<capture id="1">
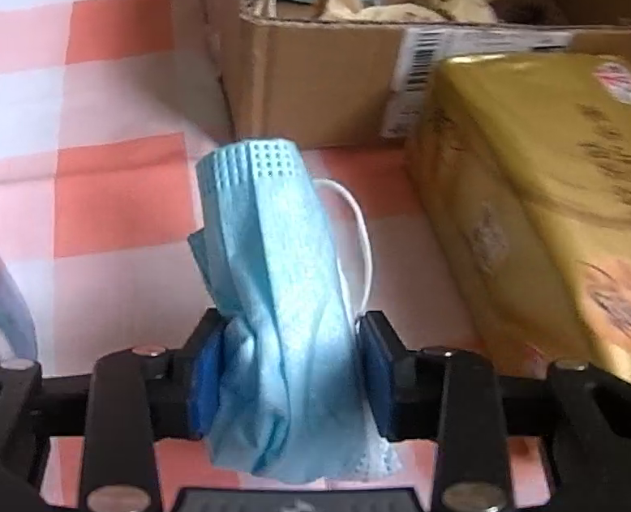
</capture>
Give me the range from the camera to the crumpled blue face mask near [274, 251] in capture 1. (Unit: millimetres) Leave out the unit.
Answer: 133
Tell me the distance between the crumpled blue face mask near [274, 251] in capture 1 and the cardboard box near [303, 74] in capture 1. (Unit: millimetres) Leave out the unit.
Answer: 97
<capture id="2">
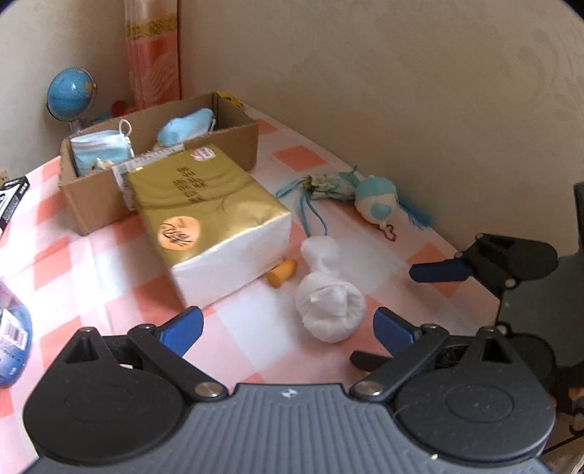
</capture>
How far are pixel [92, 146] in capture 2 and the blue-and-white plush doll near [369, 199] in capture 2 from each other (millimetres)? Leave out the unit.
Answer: 331
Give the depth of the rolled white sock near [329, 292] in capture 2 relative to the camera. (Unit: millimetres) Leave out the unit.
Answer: 176
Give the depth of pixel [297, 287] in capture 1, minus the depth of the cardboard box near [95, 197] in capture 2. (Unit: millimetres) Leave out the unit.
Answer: -81
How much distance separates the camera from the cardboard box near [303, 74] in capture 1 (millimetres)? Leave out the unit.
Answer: 206
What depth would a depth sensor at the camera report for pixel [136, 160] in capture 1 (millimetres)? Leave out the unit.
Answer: 238
